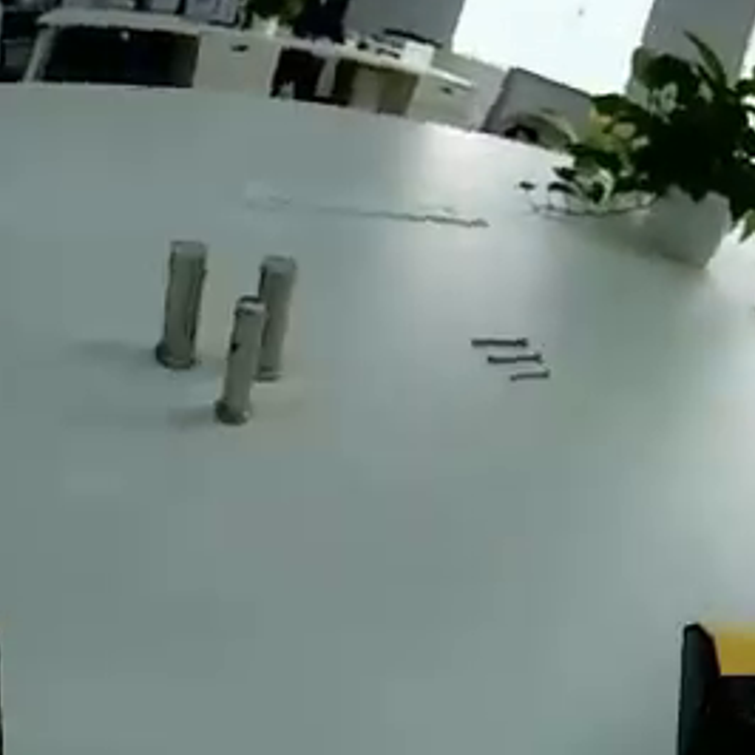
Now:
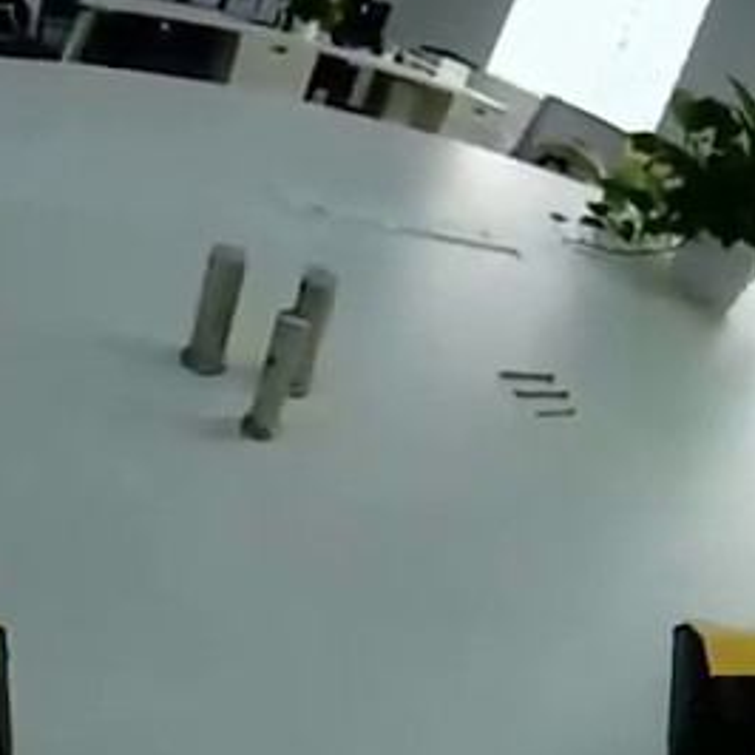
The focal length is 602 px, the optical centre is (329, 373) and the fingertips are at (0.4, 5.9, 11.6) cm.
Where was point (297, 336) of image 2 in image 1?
[255, 321]
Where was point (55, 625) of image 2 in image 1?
[44, 622]
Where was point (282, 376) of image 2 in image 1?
[248, 361]
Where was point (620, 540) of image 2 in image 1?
[601, 496]
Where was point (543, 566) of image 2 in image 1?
[522, 525]
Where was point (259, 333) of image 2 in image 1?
[224, 322]
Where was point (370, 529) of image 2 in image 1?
[344, 499]
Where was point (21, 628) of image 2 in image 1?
[9, 623]
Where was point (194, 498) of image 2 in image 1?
[171, 484]
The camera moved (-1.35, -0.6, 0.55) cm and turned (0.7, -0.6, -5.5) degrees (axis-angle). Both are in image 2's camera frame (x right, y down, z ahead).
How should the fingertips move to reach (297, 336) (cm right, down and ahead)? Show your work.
Same point in image 1: (255, 321)
Lens distortion: small
Without the rotation = (255, 321) rotated by (-0.7, 0.6, 5.5) degrees = (266, 322)
Disparity in x = 266 − 297 = -31 px
Pixels from centre = 266 − 329 = -63 px
Depth = (focal length × move right − pixels from centre × move ahead) ÷ disparity = (602 × (-1.35) − (-63) × 0.55) ÷ (-31) = (-812.7 − (-34.65)) ÷ (-31) = -778.05 ÷ (-31) = 25.1 cm
Right of the camera = (x − centre x) × depth ÷ focal length = (297 − 329) × 25.1 ÷ 602 = -1.3 cm
Down from the camera = (y − centre y) × depth ÷ focal length = (336 − 373) × 25.1 ÷ 602 = -1.5 cm
Offset = (right, down, depth) − fingertips = (-1.3, -1.5, 25.1) − (0.4, 5.9, 11.6) = (-1.7, -7.4, 13.5) cm
If I closed now, would that point be between the fingertips? no
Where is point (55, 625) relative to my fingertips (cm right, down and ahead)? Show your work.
Same point in image 1: (44, 622)
Lens distortion: too large to triangulate
Depth by eye ≈ 17.3 cm
Right of the camera ≈ -9.2 cm
Down from the camera ≈ 8.4 cm
Offset = (right, down, depth) − fingertips = (-9.2, 8.4, 17.3) − (0.4, 5.9, 11.6) = (-9.6, 2.5, 5.7) cm
If I closed now, would that point be between the fingertips? no
